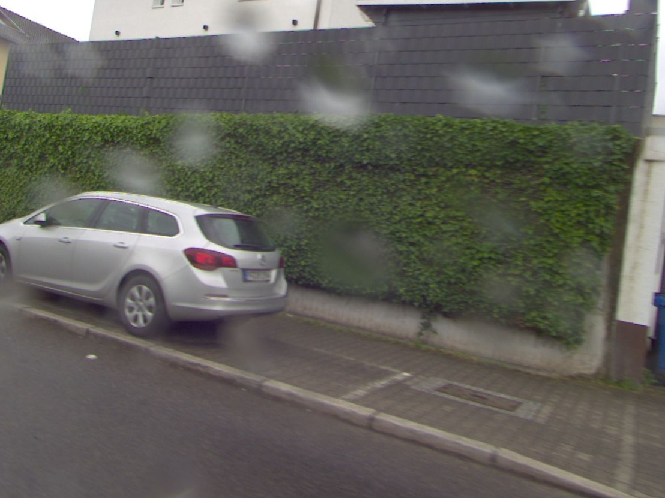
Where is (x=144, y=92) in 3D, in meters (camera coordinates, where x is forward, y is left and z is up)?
(11.63, 3.80, 3.05)

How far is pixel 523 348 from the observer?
8013mm

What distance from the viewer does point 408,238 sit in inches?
330

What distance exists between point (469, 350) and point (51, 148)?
30.2ft

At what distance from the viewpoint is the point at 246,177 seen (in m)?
9.67

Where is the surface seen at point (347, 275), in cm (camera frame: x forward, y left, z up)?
(886, -22, -38)

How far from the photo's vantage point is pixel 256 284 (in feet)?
21.4

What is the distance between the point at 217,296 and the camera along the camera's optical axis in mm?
6026

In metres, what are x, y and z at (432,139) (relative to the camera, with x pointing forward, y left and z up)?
(8.29, -1.38, 1.47)

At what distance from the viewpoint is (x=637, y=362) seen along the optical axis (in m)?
7.40

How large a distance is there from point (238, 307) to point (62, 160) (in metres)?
7.54

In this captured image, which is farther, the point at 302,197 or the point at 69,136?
the point at 69,136

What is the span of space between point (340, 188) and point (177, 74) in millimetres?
4804

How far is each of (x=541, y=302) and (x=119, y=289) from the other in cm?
510

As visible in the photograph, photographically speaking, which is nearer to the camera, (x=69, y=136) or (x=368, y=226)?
(x=368, y=226)

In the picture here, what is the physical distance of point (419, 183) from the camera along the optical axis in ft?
27.5

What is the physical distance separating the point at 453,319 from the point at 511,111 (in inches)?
117

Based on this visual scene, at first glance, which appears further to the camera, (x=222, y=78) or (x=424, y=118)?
(x=222, y=78)

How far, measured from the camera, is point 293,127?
9.29m

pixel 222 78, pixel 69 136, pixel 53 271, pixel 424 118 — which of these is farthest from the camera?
pixel 69 136

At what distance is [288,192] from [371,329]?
2414 millimetres

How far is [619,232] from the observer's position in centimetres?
758

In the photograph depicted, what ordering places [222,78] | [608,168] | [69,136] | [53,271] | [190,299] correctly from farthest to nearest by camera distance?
1. [69,136]
2. [222,78]
3. [608,168]
4. [53,271]
5. [190,299]
